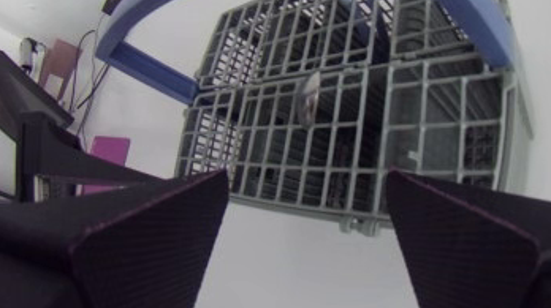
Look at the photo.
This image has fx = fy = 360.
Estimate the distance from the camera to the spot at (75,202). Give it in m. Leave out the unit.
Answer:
0.068
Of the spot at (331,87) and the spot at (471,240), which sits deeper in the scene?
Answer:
spot at (331,87)
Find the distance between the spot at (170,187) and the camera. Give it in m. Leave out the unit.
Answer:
0.086
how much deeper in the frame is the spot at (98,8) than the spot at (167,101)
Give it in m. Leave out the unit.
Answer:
0.804
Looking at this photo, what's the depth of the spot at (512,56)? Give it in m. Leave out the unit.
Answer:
0.114
